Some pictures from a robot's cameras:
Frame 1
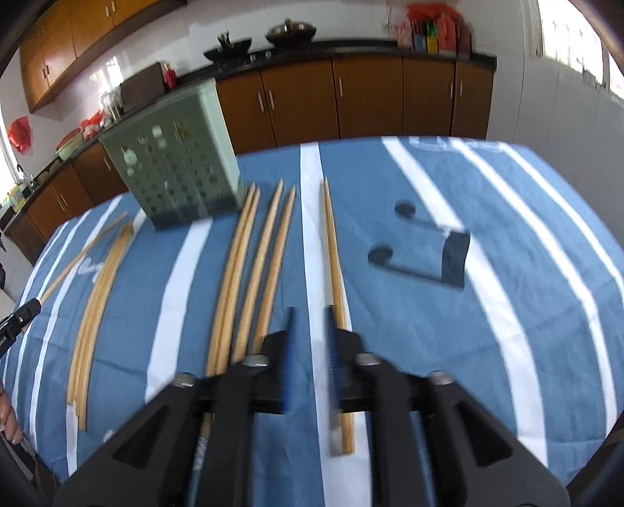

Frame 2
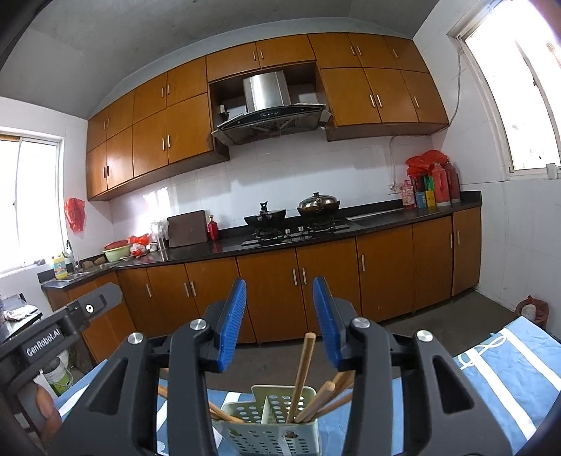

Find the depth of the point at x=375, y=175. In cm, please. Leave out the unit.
175.7

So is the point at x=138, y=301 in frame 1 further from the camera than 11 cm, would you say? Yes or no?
Yes.

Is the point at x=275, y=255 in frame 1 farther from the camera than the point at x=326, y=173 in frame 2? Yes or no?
No.

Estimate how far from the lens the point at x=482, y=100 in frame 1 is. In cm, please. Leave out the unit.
108.6

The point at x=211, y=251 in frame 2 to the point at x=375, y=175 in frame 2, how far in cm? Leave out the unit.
149.4

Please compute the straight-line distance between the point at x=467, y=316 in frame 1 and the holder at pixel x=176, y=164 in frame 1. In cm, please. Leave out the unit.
28.9

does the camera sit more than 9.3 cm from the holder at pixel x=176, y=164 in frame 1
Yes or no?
Yes.

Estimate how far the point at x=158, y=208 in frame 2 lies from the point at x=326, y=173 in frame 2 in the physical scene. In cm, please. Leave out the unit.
167.0

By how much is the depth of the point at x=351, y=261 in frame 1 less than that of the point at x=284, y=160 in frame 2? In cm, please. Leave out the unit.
161.9

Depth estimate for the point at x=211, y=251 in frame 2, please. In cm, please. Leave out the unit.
143.9

